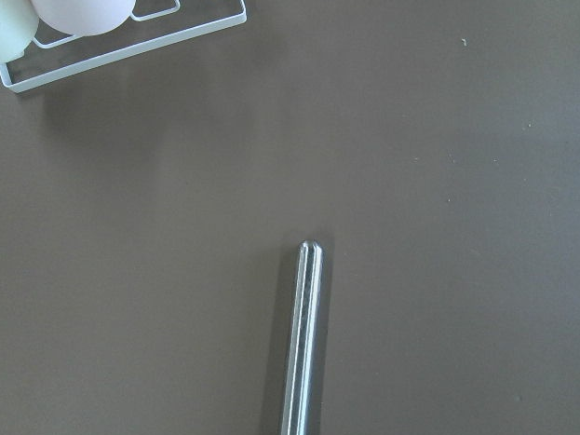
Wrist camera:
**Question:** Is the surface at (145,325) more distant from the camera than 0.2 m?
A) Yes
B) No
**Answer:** A)

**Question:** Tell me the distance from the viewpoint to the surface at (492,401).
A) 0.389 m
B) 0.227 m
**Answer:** A)

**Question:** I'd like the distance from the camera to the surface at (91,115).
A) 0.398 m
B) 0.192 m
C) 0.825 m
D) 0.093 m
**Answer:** A)

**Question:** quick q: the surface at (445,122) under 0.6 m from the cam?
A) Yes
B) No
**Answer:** A)

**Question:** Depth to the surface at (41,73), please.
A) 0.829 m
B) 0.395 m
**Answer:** B)

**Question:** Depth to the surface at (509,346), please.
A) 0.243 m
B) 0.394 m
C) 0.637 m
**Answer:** B)

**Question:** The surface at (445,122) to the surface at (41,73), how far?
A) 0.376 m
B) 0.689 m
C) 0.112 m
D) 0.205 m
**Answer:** A)

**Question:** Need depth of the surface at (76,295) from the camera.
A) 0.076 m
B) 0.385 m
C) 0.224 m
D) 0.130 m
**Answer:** B)

